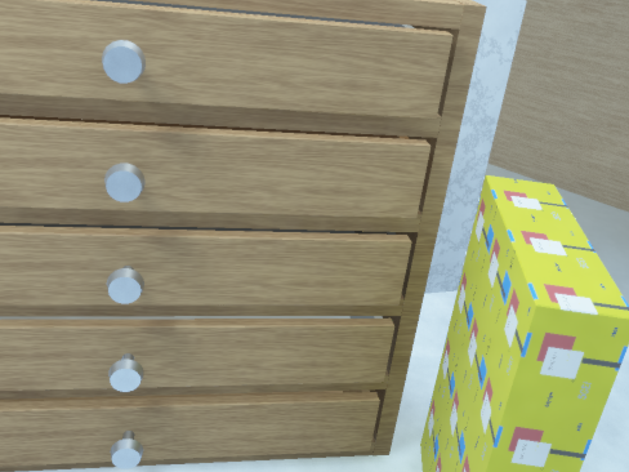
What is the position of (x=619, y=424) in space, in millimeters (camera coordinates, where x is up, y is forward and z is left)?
(-215, 772, -348)

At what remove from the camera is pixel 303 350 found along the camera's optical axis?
0.593 meters

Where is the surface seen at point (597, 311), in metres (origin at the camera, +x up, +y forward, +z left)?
(-0.043, 0.389, -0.164)

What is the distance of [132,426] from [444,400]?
28.1cm

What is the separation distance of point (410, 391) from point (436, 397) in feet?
0.425

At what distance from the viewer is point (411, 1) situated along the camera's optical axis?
475mm

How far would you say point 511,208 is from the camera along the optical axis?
1.668ft

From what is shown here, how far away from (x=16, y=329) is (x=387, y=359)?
0.316 m

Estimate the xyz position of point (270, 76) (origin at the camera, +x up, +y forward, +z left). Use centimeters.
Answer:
(11.3, 47.2, 3.2)

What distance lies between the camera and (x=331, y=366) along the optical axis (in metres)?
0.608

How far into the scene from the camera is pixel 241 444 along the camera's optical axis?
634 mm

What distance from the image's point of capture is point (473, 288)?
0.555 metres

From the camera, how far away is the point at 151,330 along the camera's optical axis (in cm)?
55.7

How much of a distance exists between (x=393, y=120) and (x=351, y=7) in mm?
94

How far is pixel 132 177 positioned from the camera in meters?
0.461

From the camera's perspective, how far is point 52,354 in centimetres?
55.2
